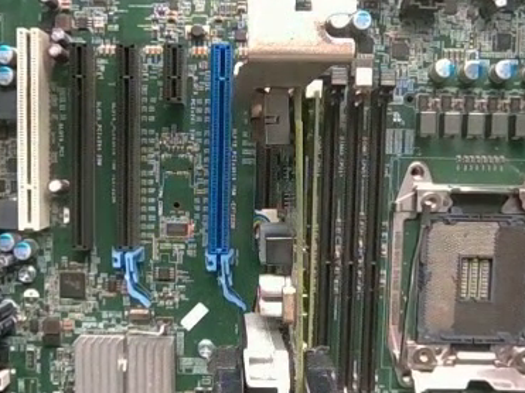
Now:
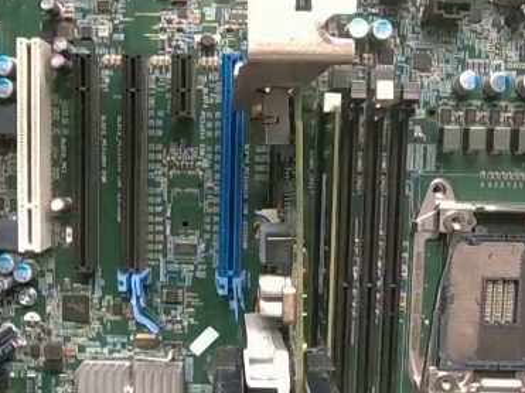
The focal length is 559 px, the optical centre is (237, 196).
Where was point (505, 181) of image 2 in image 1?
[480, 164]
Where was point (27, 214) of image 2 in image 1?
[27, 194]
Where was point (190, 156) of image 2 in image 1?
[181, 140]
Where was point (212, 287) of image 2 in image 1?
[202, 265]
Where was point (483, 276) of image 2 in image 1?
[459, 254]
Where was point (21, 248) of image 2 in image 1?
[21, 226]
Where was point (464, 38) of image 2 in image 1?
[440, 29]
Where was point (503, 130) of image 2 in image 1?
[477, 116]
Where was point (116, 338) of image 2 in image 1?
[111, 314]
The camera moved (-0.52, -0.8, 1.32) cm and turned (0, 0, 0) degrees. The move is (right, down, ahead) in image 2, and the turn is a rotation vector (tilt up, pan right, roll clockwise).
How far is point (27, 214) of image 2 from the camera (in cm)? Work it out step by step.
Match in image 1: (27, 194)
Lens distortion: small
Without the rotation = (27, 194) rotated by (0, 0, 0) degrees = (27, 194)
Shift in y = 194 − 214 = -20 px
Pixels from centre = 194 − 196 = -2 px
Depth = (focal length × move down − pixels from centre × move ahead) ÷ shift = (559 × (-0.8) − (-2) × 1.32) ÷ (-20) = (-447.2 − (-2.64)) ÷ (-20) = -444.56 ÷ (-20) = 22.2 cm
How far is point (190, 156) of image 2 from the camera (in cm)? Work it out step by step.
Match in image 1: (181, 140)
Lens distortion: small
Without the rotation = (181, 140) rotated by (0, 0, 0) degrees = (181, 140)
Shift in y = 140 − 156 = -16 px
Pixels from centre = 140 − 196 = -56 px
Depth = (focal length × move down − pixels from centre × move ahead) ÷ shift = (559 × (-0.8) − (-56) × 1.32) ÷ (-16) = (-447.2 − (-73.92)) ÷ (-16) = -373.28 ÷ (-16) = 23.3 cm
